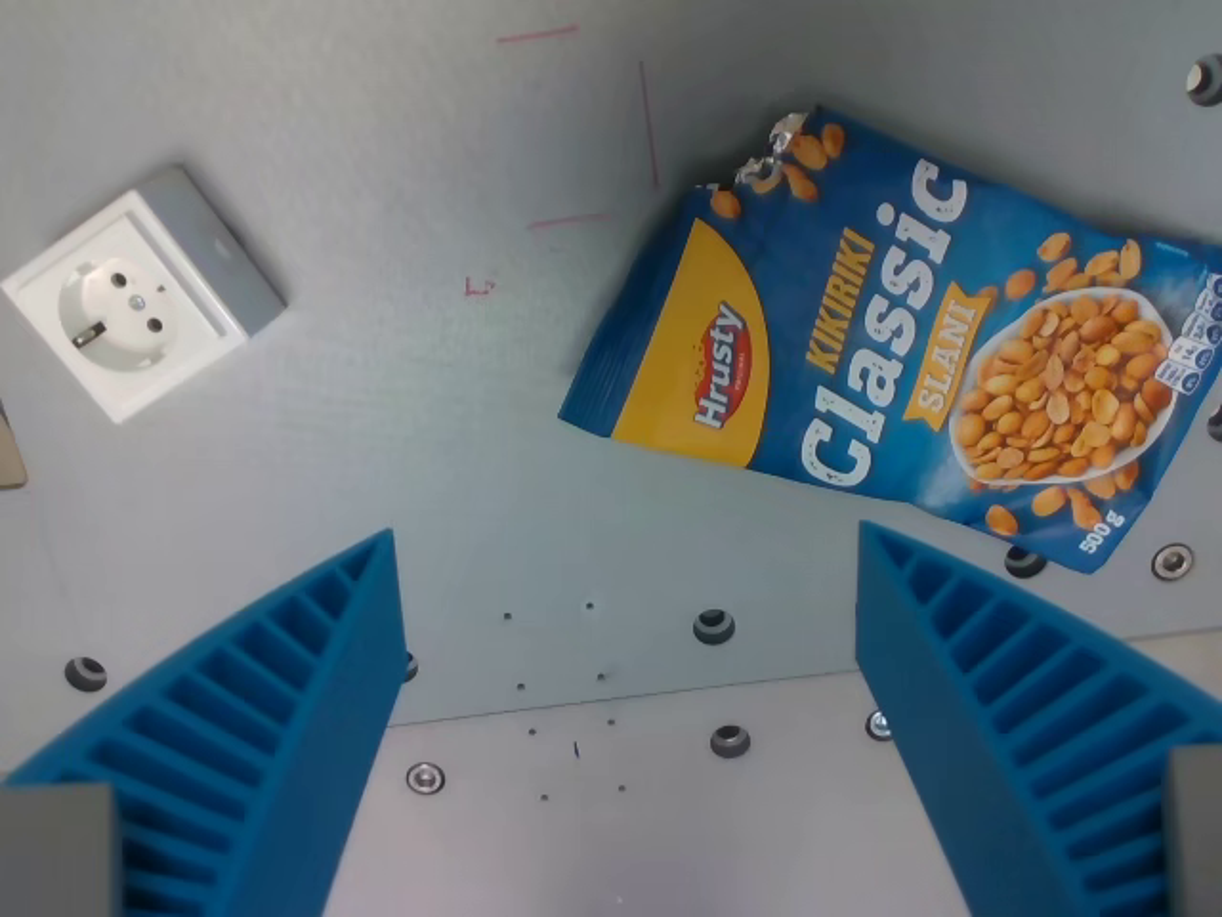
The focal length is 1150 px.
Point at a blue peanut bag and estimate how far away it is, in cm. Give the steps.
Location: (898, 335)
Edges: (645, 248), (1180, 439)
Size in pixels = √((1180 − 645)² + (439 − 248)²) = 568 px
Physical size ≈ 22.5 cm
Distance = focal length × physical size ÷ size in pixels = 1150 × 22.5 ÷ 568 = 45.6 cm
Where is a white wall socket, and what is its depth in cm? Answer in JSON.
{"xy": [138, 291], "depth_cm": 42.2}
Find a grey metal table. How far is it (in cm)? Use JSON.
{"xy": [382, 440], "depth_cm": 47.7}
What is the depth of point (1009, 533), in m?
0.485
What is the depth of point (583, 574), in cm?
50.5
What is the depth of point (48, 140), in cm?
42.3
